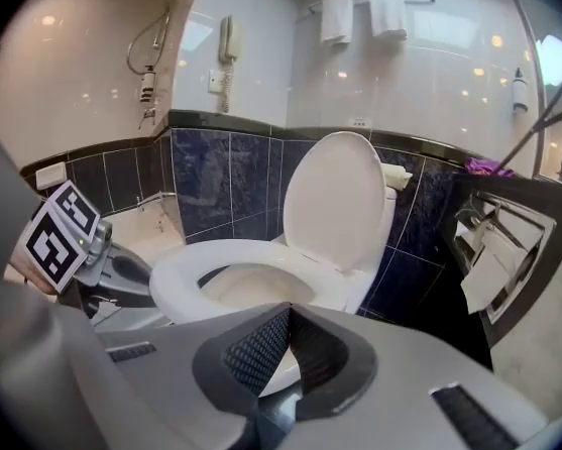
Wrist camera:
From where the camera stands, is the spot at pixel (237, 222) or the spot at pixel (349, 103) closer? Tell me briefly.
The spot at pixel (349, 103), by the look of it.
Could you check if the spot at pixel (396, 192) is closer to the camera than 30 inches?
Yes
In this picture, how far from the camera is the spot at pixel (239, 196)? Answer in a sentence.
It's roughly 28.2 inches from the lens.
